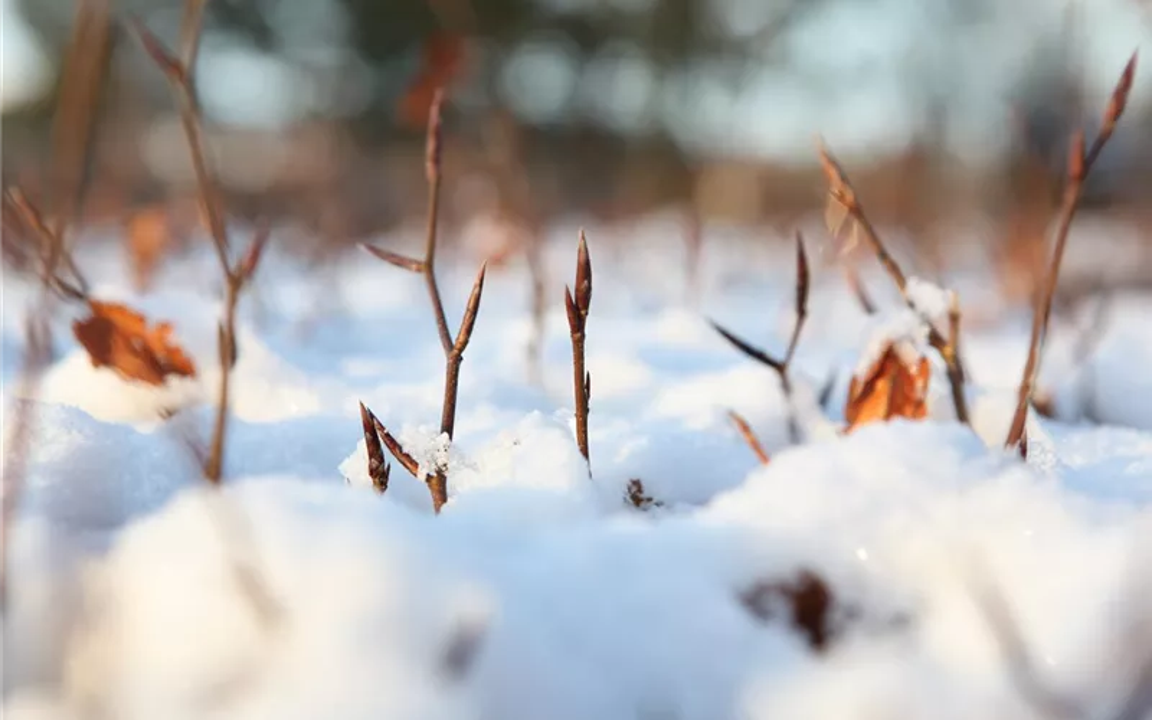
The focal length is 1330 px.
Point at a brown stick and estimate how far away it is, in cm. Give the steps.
Position in the image: (210, 212)
Edges: (189, 0), (219, 480)
Span in the image = √((219 − 189)² + (480 − 0)²) = 481 px
True span ≈ 15.9 cm
Depth = focal length × true span / span in the image = 1330 × 15.9 / 481 = 44.0 cm
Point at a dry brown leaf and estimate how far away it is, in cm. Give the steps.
Position in the image: (131, 344)
Edges: (77, 320), (195, 375)
Span in the image = √((195 − 77)² + (375 − 320)²) = 130 px
True span ≈ 5.3 cm
Depth = focal length × true span / span in the image = 1330 × 5.3 / 130 = 54.2 cm
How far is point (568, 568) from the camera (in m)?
0.379
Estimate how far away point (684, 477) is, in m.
0.477
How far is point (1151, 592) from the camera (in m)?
0.378
